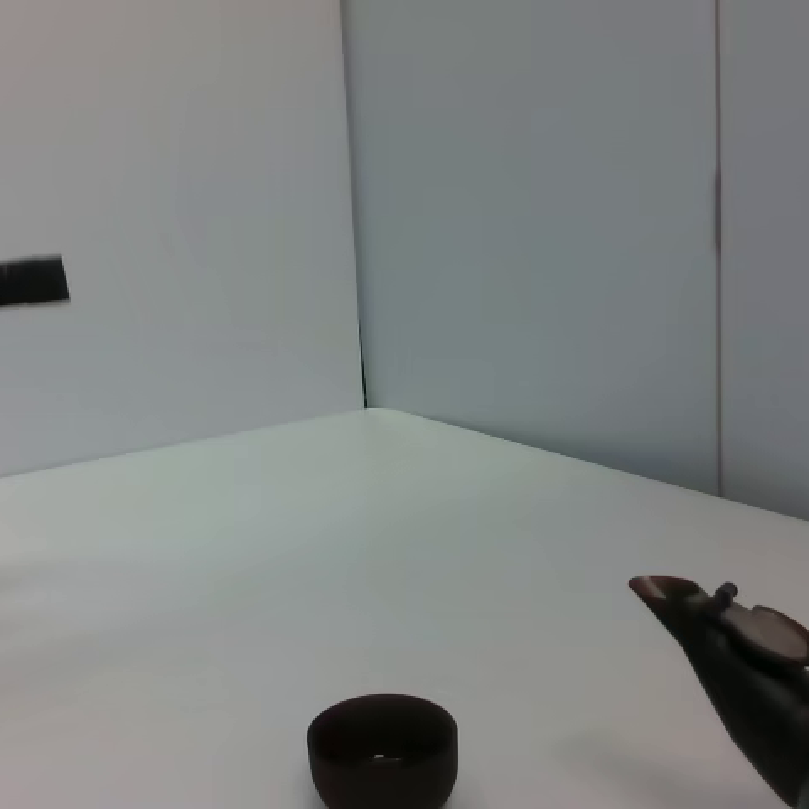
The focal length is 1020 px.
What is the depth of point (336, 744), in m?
0.360
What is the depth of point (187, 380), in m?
0.888
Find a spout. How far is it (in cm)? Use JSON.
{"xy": [725, 626], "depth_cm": 27.2}
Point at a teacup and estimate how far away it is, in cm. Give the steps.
Location: (385, 752)
Opposite edges: (309, 751), (457, 751)
Span in the image = 457 - 309 = 148 px
Actual span: about 5.0 cm
Distance from the camera = focal length * actual span / span in the image = 1020 * 5.0 / 148 = 34.5 cm
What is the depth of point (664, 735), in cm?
38.5
